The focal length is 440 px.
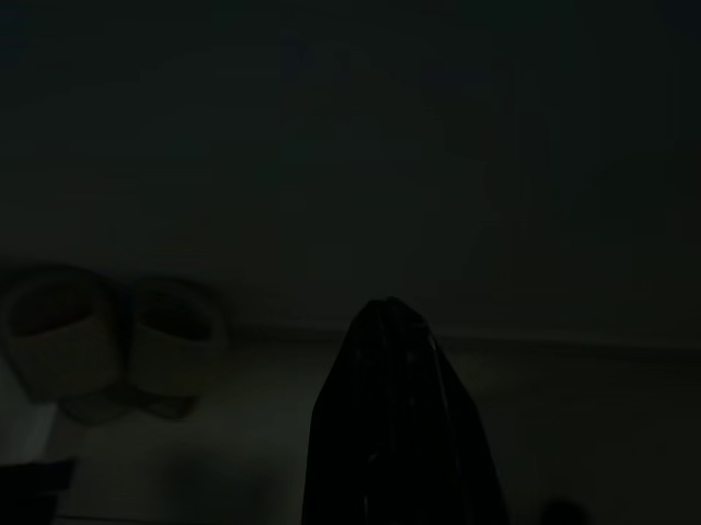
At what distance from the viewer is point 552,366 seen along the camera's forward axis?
0.77 m

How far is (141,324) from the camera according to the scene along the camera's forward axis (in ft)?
1.76

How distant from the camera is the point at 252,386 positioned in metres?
0.74

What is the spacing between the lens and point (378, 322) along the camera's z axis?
94 mm
